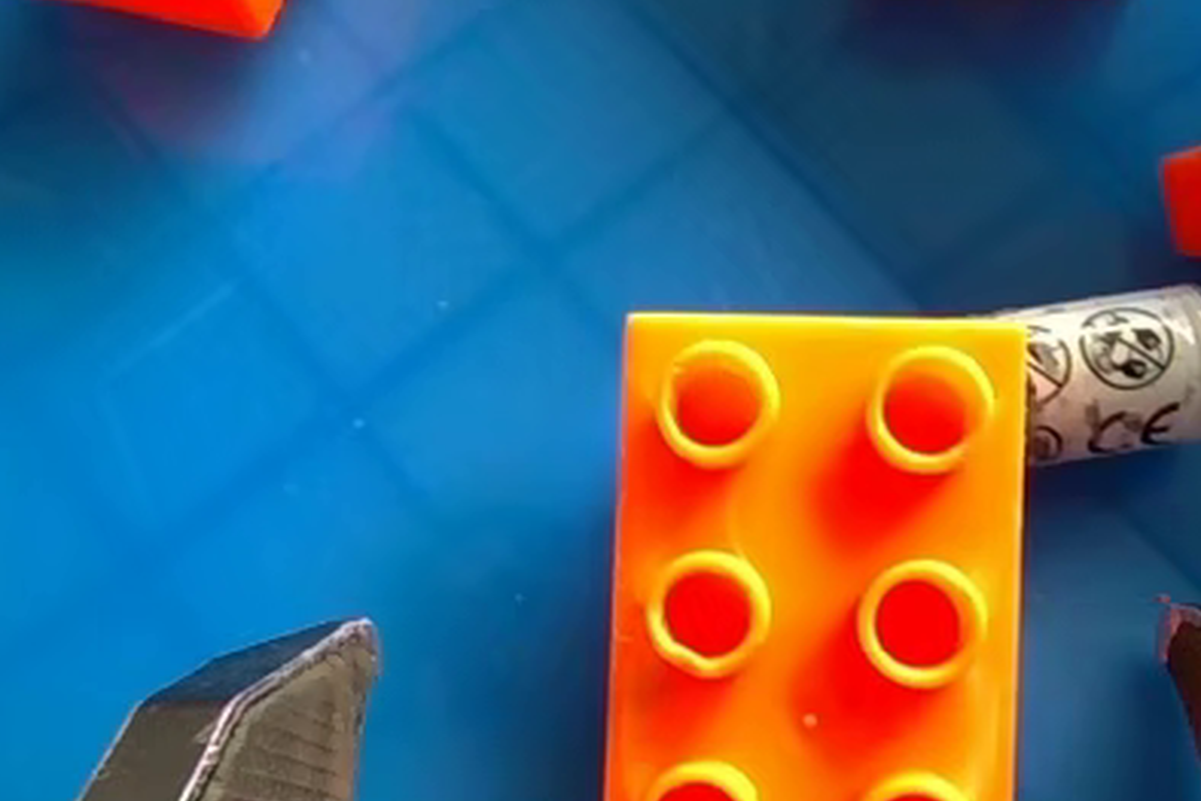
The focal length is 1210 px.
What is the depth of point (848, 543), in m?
0.090
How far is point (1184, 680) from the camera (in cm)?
9.9
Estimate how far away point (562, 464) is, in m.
0.115
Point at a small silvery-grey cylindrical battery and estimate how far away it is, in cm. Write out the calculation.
Pixel: (1132, 373)
Opposite edges: (1112, 296), (1133, 450)
Apparent span = √((1133 − 1112)² + (450 − 296)²) = 155 px
True span ≈ 1.4 cm
Distance from the camera = focal length × true span ÷ apparent span = 1210 × 1.4 ÷ 155 = 10.9 cm
